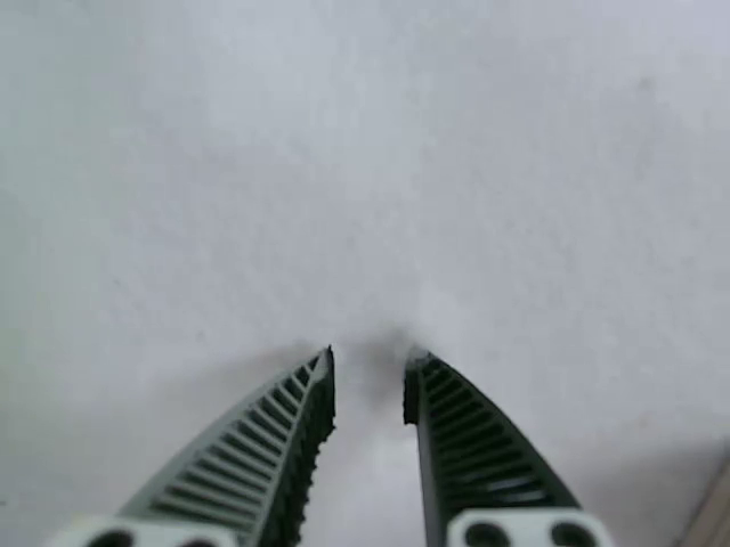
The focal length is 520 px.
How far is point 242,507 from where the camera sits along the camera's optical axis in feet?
0.278

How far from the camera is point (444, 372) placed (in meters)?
0.119

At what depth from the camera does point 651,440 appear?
13.3 cm

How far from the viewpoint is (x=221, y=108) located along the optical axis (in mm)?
126

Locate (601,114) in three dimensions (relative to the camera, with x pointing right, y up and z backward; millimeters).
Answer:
(57, 35, -120)

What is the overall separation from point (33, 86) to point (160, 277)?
0.056 metres

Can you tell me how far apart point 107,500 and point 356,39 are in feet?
0.455

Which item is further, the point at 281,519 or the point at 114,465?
the point at 114,465

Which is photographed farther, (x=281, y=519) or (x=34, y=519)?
(x=34, y=519)

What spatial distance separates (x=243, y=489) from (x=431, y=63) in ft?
0.322

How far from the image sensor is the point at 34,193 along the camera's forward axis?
0.133m

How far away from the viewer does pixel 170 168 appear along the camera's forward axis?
0.426 ft

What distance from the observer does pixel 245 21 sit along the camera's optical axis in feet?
0.400

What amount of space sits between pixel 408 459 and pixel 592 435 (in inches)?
1.87

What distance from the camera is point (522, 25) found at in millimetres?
115

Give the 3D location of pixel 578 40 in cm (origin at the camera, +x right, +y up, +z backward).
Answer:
(5.1, 5.1, -11.7)

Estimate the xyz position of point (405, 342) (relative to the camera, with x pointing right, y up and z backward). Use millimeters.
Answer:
(14, -19, -133)

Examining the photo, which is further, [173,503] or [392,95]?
[392,95]

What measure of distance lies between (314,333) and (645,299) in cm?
8.2

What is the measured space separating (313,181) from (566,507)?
8.6 centimetres

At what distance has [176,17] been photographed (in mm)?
123
